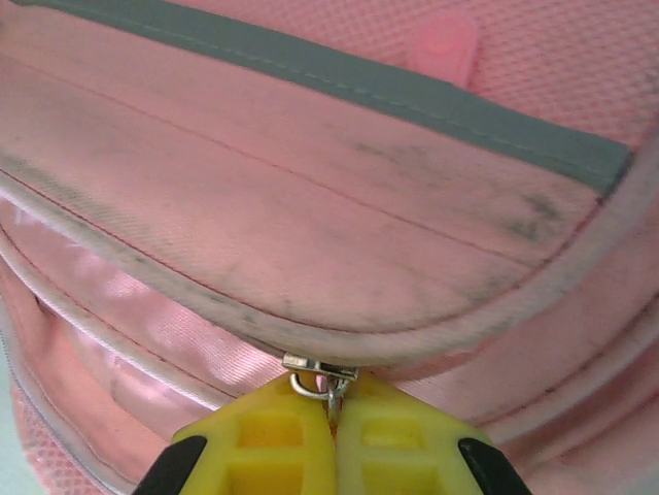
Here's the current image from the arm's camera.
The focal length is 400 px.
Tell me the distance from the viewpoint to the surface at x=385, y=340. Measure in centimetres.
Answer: 6.5 centimetres.
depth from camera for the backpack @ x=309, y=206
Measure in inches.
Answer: 3.1 inches.
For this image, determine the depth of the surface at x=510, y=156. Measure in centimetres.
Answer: 7.5 centimetres.
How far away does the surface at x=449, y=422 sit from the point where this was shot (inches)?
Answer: 2.7 inches.
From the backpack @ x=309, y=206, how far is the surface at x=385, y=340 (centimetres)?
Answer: 3.0 centimetres.
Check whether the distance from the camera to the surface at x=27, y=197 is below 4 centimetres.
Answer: Nope.
